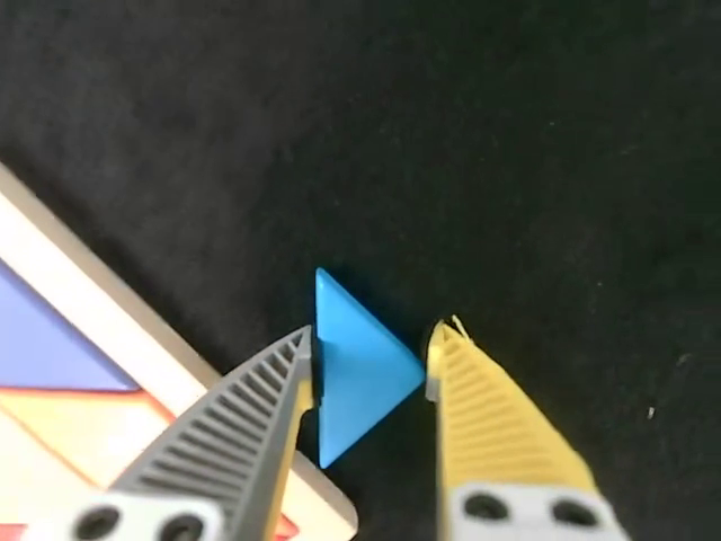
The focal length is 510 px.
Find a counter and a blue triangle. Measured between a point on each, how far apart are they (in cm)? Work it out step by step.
Counter: at (506, 135), depth ~ 10.2 cm
Blue triangle: at (361, 372), depth ~ 11.1 cm
Gap in the image plane ~ 5.7 cm
Depth gap = 11.1 - 10.2 = 0.9 cm
Straight-line distance = sqrt(gap in the image plane**2 + depth gap**2) = sqrt(5.7**2 + 0.9**2) = 5.8 cm
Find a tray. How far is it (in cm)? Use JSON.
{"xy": [123, 338], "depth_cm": 10.7}
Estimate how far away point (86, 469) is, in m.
0.116
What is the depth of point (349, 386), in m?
0.112
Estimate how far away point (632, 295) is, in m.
0.112
